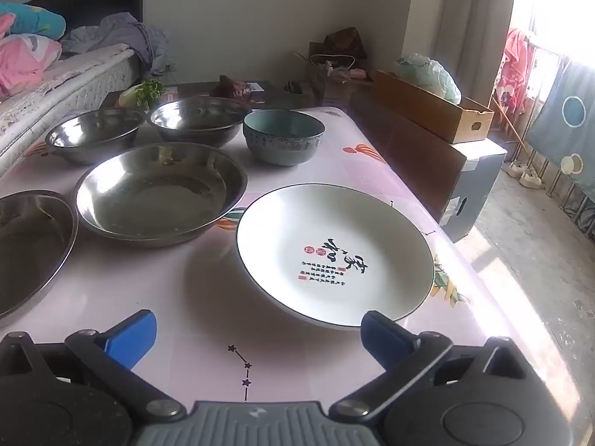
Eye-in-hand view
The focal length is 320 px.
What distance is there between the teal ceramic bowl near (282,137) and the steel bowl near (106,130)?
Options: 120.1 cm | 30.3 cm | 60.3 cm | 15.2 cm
30.3 cm
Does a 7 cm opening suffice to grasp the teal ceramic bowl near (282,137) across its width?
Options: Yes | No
No
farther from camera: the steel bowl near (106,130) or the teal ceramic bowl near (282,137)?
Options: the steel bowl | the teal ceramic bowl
the steel bowl
